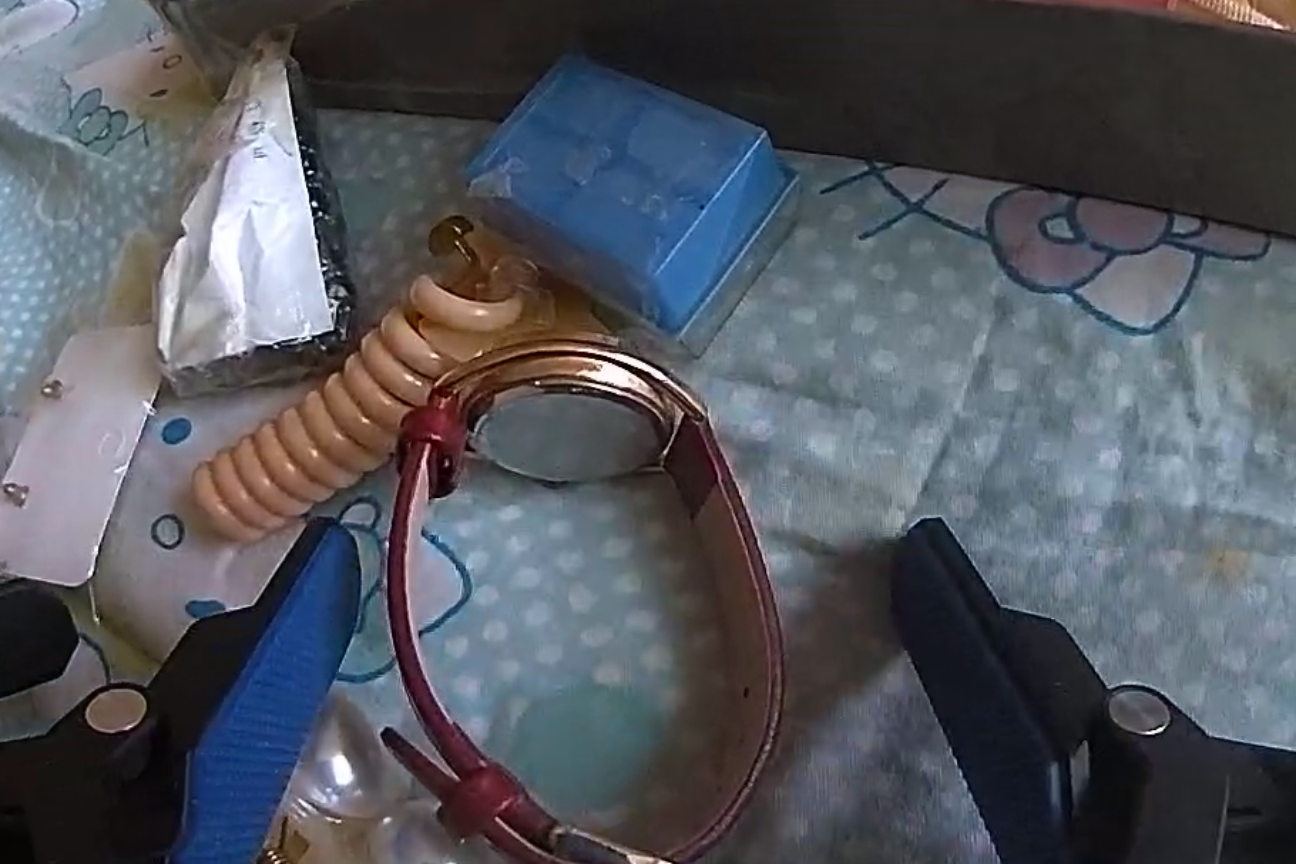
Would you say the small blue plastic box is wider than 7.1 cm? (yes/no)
no
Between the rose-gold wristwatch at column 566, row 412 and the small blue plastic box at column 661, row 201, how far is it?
3.3 cm
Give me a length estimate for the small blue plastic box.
4.6 cm
